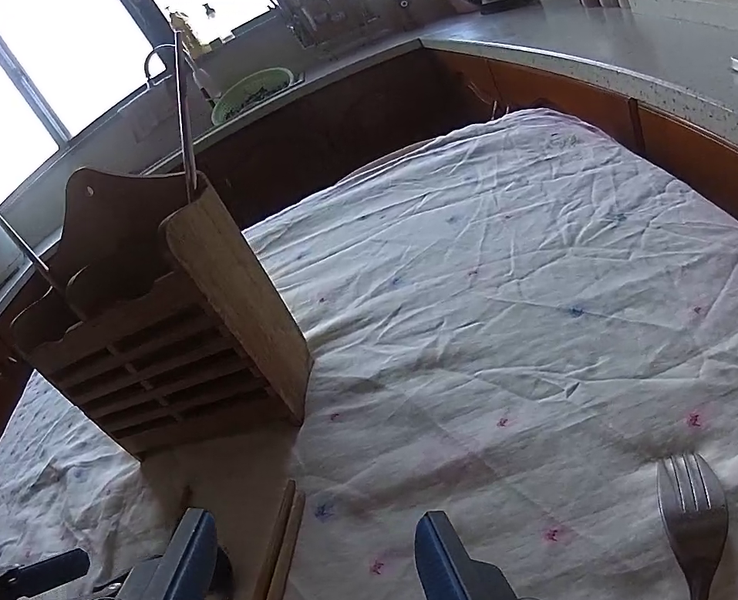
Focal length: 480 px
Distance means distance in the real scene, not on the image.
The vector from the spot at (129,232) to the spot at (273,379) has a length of 12.6cm.
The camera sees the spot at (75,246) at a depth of 26.8cm.
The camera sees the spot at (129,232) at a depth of 26.1cm.
